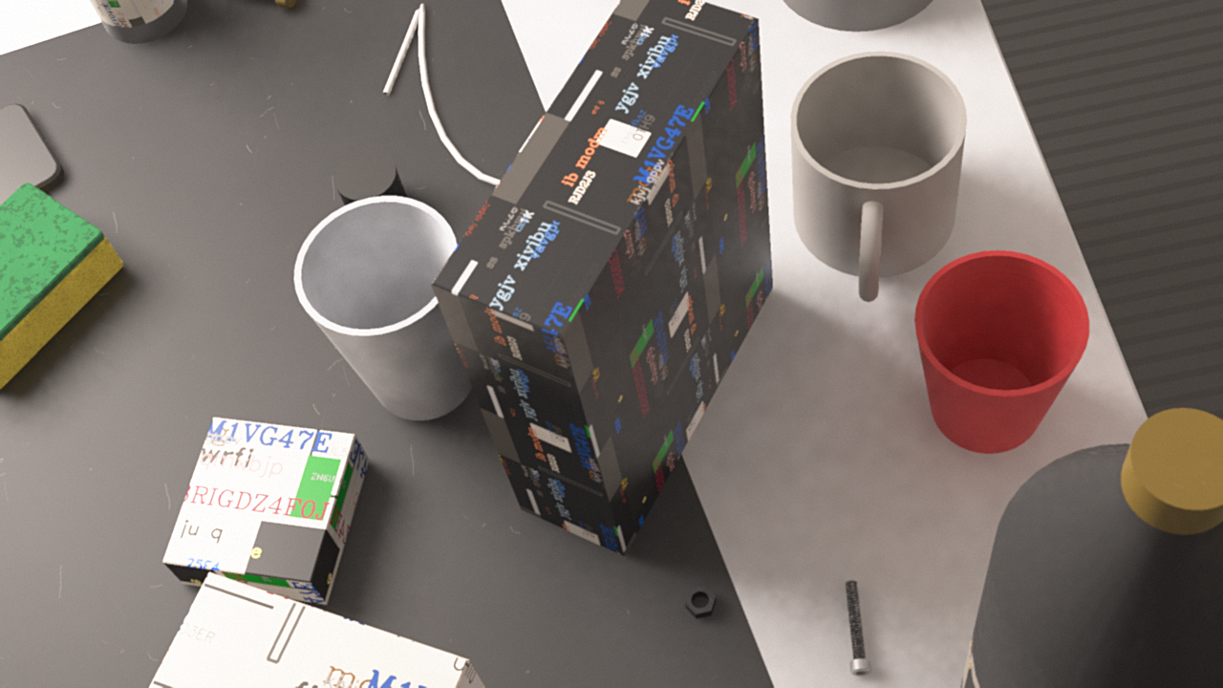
The distance between the lens and the cup near <997, 346> is 77.3 cm.
From where the picture was taken, the surface at <658, 385> is about 70.4 cm away.
Of the pair the mug near <875, 143> and the surface at <1080, 685>, the one farther out is the mug near <875, 143>.
The box near <268, 508> sits 75.8 cm from the camera.
In camera coordinates, the surface at <811, 534> has a depth of 75.0 cm.
From where the picture was taken, the surface at <649, 200> is about 60.7 cm away.
The estimated depth of the surface at <63, 254> from the camera is 84.6 cm.
The surface at <581, 113> sits 63.0 cm from the camera.
